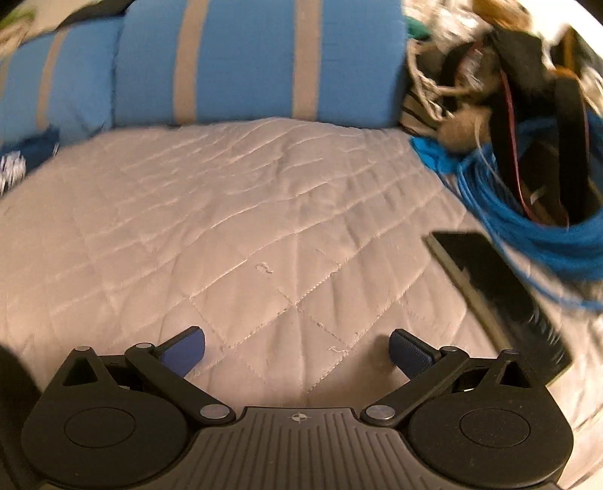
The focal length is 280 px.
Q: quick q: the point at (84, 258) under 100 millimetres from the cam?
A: No
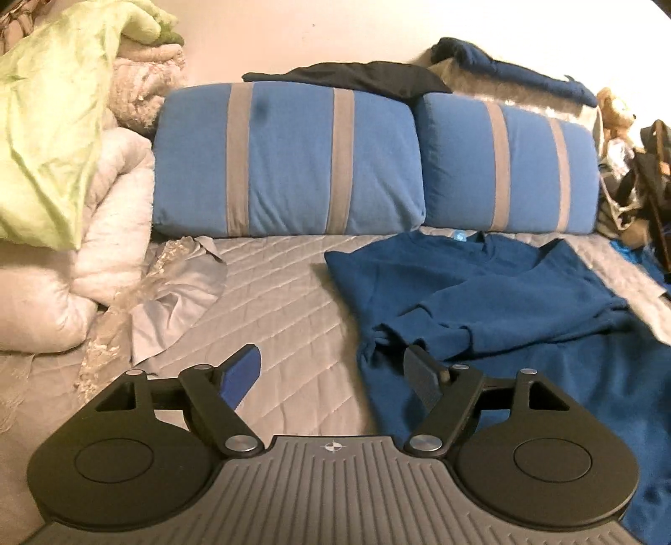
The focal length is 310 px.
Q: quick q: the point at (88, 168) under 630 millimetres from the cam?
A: Yes
